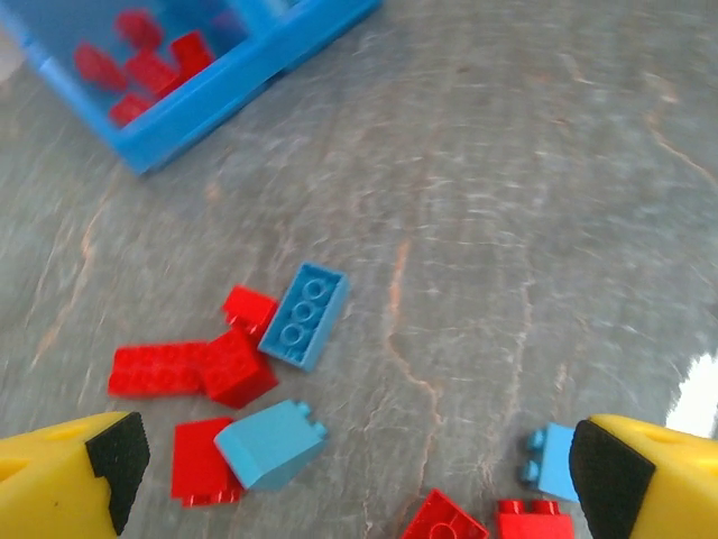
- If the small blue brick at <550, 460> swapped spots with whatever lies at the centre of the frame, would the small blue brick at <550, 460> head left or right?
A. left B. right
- A
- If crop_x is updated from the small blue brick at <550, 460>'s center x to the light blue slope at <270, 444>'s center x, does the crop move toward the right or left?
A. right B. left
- B
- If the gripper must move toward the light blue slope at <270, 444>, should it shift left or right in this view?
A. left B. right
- A
